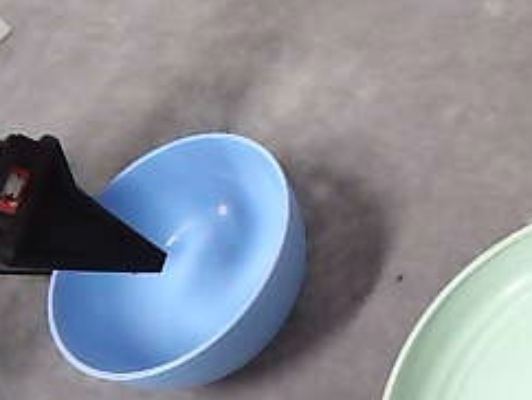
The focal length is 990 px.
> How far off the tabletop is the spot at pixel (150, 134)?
Approximately 0.0 centimeters.
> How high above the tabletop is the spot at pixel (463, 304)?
Approximately 1.8 centimeters.
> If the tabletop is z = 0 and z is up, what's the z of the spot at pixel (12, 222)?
Approximately 11.3 centimeters.
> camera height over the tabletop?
Approximately 36.1 centimeters.
